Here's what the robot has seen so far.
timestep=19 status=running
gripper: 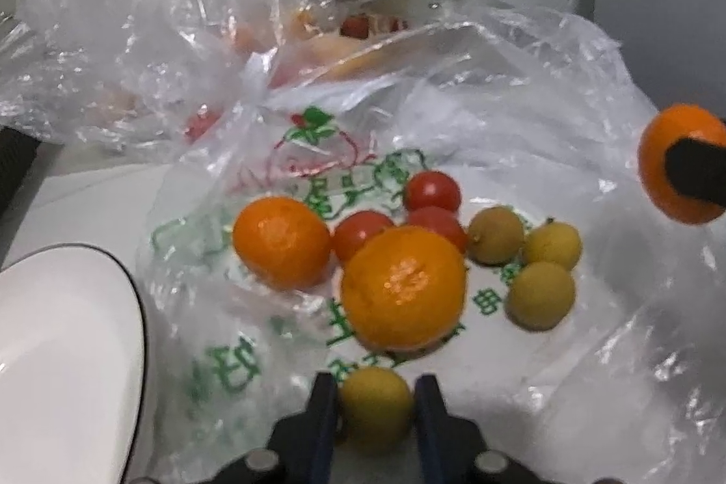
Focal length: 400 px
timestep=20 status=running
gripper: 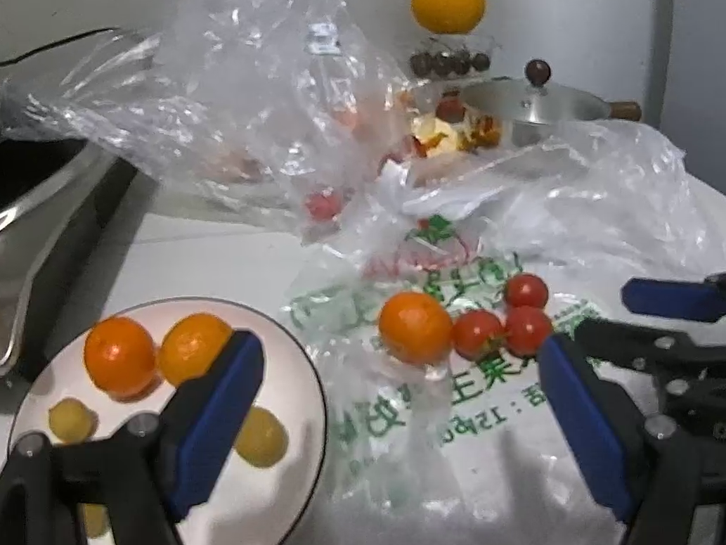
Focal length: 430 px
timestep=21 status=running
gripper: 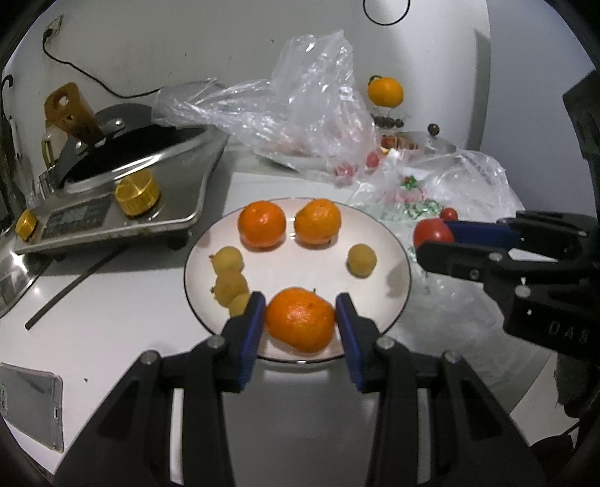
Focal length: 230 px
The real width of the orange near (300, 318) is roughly 3.9 centimetres.
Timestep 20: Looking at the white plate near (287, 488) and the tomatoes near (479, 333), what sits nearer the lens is the white plate.
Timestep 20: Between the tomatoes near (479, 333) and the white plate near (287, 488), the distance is 12.5 centimetres.
